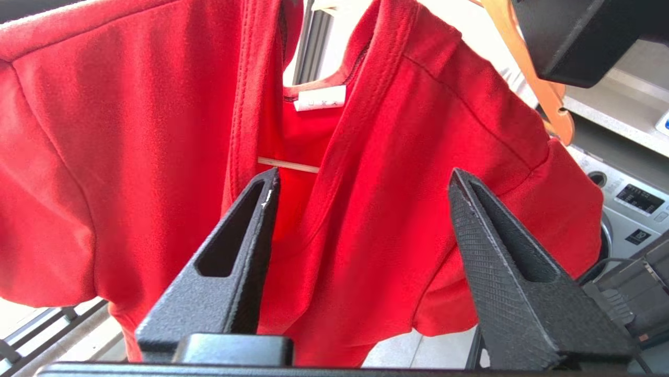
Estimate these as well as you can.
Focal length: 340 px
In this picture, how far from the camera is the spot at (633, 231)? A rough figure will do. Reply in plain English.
The spot at (633, 231) sits about 104 cm away.
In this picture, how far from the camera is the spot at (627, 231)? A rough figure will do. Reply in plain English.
Around 104 cm.
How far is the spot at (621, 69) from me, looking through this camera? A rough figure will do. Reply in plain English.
The camera is 110 cm from the spot at (621, 69).
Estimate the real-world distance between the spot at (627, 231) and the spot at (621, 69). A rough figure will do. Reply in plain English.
About 52 cm apart.
